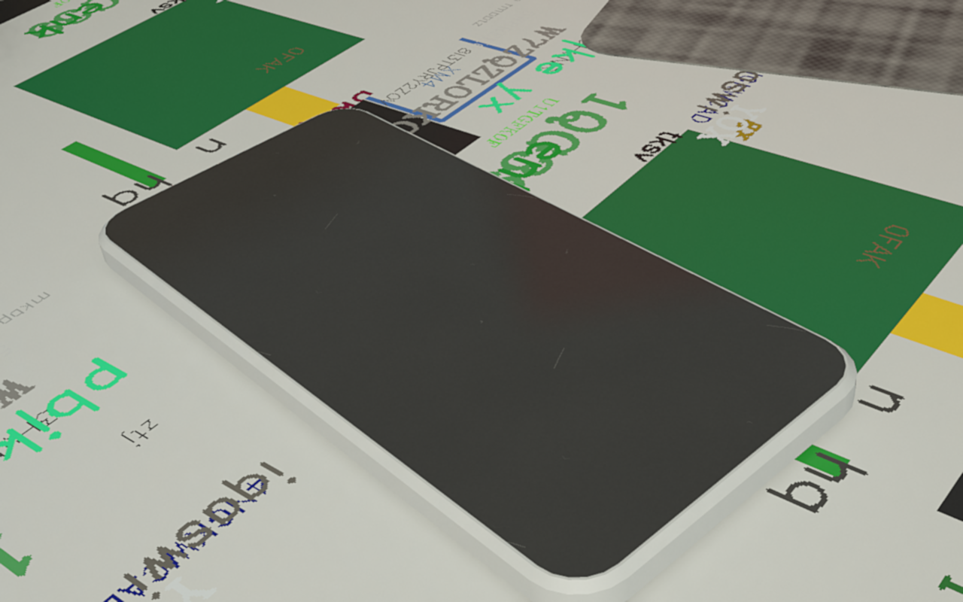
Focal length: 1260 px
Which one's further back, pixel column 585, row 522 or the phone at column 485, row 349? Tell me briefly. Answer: My answer is the phone at column 485, row 349.
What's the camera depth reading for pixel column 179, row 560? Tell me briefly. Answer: Roughly 213mm from the viewpoint.
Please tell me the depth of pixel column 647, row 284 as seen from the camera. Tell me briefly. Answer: Approximately 248mm.
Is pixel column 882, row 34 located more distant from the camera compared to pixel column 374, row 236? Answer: Yep
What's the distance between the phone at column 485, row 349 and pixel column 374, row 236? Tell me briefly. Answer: Around 48mm, point to point.
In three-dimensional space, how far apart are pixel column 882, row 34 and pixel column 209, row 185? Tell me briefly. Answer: They're about 182mm apart.
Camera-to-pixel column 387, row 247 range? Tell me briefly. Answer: Around 268mm.
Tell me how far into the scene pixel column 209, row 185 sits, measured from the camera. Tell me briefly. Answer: 296mm from the camera.
